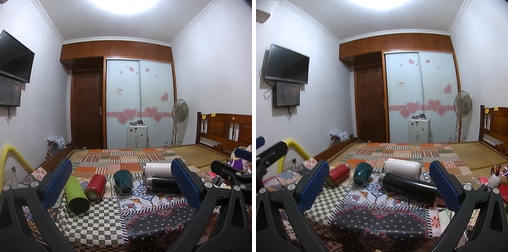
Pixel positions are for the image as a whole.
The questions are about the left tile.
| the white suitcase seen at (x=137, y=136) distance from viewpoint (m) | 2.0 |
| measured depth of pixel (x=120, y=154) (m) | 1.4 |
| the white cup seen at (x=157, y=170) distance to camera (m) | 0.4 |
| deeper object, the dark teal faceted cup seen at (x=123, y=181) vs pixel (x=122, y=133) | pixel (x=122, y=133) |
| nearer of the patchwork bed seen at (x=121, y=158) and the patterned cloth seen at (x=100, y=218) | patterned cloth |
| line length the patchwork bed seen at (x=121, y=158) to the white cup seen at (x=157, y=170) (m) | 0.8 |
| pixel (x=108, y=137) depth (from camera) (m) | 2.4 |
